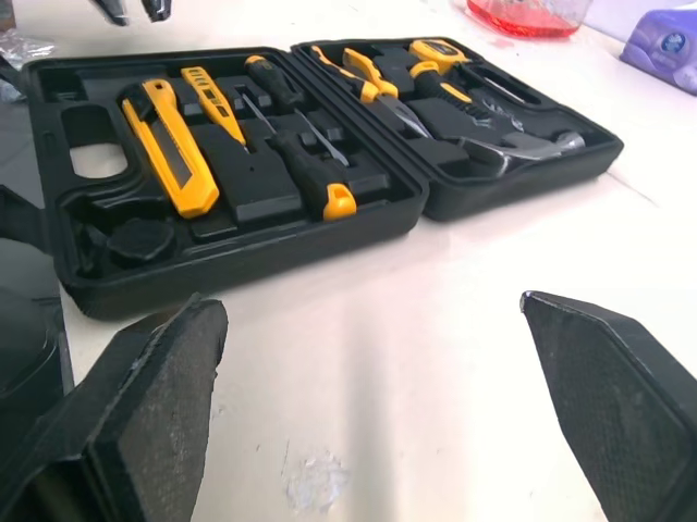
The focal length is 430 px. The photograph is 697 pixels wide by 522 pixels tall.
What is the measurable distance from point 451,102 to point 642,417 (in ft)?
1.05

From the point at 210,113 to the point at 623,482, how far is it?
0.968ft

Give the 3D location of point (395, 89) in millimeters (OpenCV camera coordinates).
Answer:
(41, -139, 341)

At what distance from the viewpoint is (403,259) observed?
0.774ft

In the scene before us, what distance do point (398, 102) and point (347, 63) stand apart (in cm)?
9.3

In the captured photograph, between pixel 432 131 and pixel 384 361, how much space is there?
18.8 cm

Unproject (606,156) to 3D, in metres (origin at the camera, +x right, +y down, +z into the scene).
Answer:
(0.196, -0.080, 0.315)

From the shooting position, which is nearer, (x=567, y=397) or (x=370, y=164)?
(x=567, y=397)

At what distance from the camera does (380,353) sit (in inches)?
7.55

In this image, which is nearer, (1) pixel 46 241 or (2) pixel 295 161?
(1) pixel 46 241

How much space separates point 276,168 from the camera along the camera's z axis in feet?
0.82

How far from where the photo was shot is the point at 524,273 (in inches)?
9.51

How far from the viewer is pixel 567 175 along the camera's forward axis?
0.30 metres

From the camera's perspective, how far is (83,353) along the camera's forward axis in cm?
17.1

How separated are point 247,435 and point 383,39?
38.8 cm

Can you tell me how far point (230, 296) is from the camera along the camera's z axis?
20.3 centimetres

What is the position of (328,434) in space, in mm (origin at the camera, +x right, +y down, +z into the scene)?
(-6, 66, 163)

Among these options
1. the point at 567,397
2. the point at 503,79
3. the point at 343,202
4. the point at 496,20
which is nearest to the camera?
the point at 567,397

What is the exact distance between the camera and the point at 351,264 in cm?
22.8

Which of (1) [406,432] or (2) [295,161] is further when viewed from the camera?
(2) [295,161]

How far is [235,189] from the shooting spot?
230mm

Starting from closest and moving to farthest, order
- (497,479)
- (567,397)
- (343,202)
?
(567,397) → (497,479) → (343,202)

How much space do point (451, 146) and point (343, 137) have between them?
74 mm
